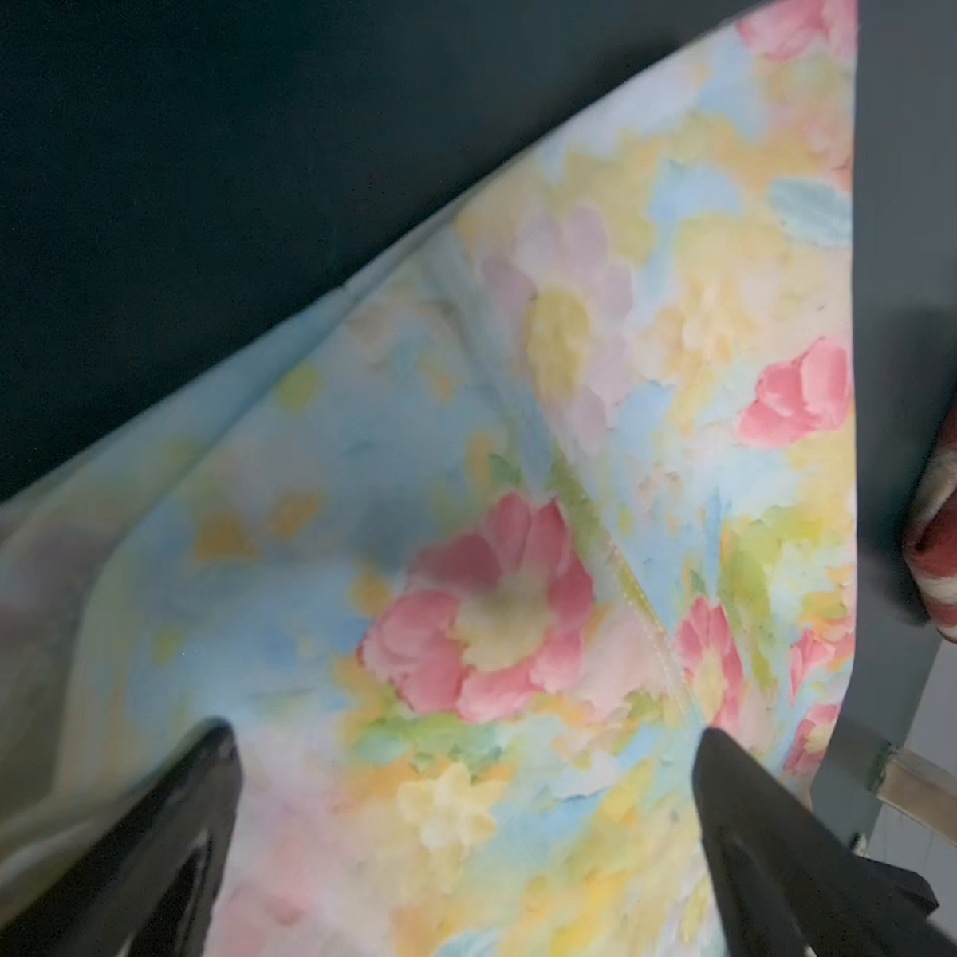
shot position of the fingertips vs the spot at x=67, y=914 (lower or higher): higher
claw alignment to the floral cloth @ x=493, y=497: right 0.7cm, up 3.3cm
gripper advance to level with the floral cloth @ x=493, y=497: 3.4cm
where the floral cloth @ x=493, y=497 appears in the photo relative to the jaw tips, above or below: above
